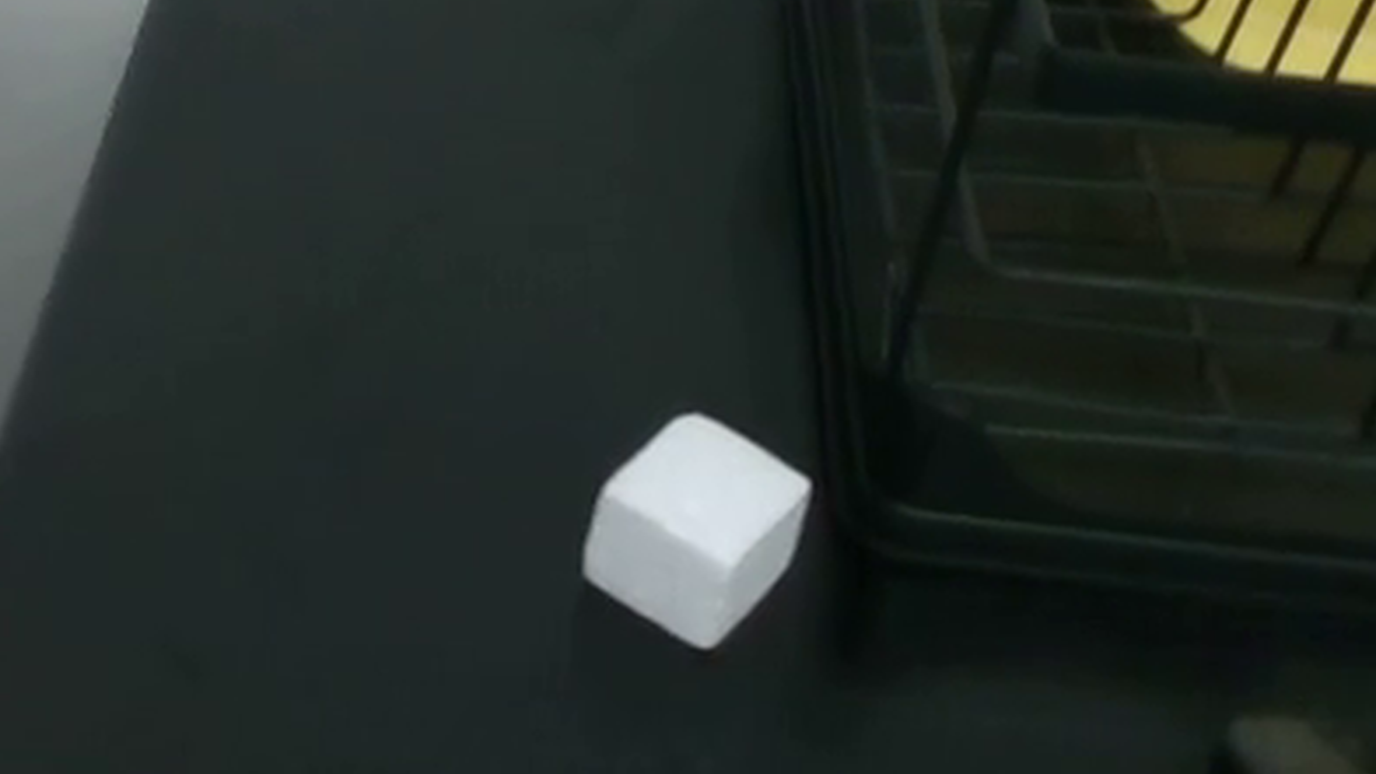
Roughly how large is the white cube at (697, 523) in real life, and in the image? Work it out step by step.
Real size ≈ 4.3 cm
Opposite edges: (641, 611), (749, 443)
Size in the image = √((749 − 641)² + (611 − 443)²) = 200 px
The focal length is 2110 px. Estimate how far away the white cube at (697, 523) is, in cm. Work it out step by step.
Distance from the camera = focal length × real size / size in the image = 2110 × 4.3 / 200 = 45.4 cm
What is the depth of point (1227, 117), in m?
0.402
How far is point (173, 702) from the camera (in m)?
0.429
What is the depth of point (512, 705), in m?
0.438
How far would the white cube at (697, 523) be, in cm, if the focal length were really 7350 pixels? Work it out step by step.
Distance from the camera = focal length × real size / size in the image = 7350 × 4.3 / 200 = 158.0 cm
